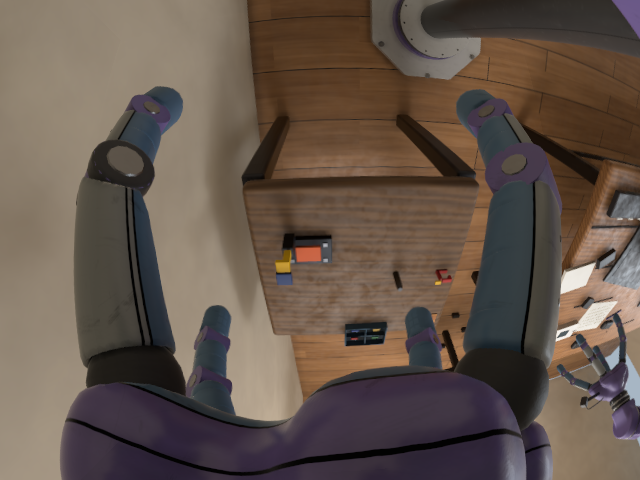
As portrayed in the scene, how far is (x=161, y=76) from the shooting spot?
17.21 inches

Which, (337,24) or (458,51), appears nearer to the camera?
(458,51)

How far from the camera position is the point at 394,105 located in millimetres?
1223

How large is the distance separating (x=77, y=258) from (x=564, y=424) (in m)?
5.140

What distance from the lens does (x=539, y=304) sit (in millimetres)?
48

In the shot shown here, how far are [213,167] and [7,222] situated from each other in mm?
606

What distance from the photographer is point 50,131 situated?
21.1cm

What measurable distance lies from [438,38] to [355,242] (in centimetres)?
90.1

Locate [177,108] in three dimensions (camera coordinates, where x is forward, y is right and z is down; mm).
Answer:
(118, -67, -62)

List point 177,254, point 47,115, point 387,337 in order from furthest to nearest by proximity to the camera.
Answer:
point 387,337 > point 177,254 > point 47,115

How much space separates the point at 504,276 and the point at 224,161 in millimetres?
876

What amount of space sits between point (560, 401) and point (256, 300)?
4779 millimetres

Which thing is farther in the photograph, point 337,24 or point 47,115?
point 337,24

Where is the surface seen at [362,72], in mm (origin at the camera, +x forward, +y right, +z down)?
(1138, 186, -731)

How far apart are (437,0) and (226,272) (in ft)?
4.150

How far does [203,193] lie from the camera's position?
67.9 cm

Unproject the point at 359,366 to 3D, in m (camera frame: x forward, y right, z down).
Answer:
(2.496, 0.358, 1.148)

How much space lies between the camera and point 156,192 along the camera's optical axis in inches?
18.17

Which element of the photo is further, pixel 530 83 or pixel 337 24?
pixel 530 83

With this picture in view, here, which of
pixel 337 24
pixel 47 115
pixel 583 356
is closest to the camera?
pixel 47 115

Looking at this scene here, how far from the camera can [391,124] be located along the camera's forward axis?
1278 mm

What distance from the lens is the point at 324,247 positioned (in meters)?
0.738

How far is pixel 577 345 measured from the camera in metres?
1.155
